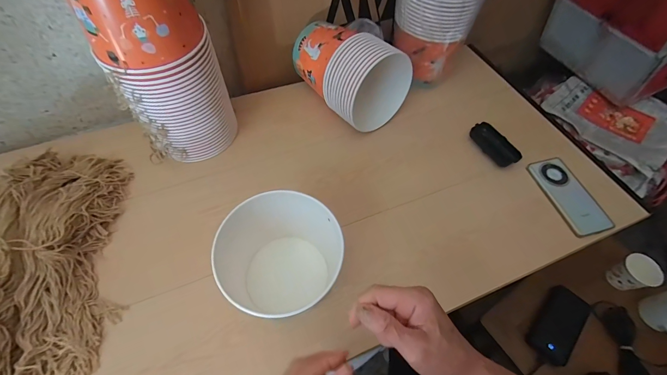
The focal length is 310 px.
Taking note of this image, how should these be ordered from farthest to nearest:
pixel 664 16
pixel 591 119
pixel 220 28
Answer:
1. pixel 591 119
2. pixel 664 16
3. pixel 220 28

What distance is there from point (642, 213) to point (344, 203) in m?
0.570

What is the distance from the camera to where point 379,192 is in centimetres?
56.4

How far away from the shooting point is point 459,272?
20.90 inches

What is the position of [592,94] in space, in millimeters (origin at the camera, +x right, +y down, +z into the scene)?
(835, -300, 998)

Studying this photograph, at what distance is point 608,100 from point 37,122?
152.3cm

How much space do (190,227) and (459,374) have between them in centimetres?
46.7

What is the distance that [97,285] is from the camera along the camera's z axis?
0.489 meters

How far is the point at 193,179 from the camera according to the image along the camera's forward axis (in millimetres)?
605

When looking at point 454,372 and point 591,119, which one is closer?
point 454,372

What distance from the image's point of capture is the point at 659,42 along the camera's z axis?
76.6 centimetres

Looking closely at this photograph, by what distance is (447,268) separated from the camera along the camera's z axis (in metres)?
0.531

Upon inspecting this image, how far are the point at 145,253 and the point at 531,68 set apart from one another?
1.330m

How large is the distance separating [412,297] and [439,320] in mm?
31

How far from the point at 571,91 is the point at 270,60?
95.6 cm

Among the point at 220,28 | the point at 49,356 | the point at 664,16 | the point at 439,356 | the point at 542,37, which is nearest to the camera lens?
the point at 439,356

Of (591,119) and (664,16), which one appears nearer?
(664,16)

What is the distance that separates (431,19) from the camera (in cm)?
60.3

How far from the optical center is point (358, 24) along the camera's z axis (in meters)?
0.717

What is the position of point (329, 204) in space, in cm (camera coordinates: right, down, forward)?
(-0.7, 3.1, 56.6)

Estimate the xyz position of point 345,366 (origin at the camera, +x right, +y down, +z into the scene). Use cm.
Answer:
(1.2, 17.4, 30.2)

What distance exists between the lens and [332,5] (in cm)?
69.6

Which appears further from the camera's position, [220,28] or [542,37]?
[542,37]
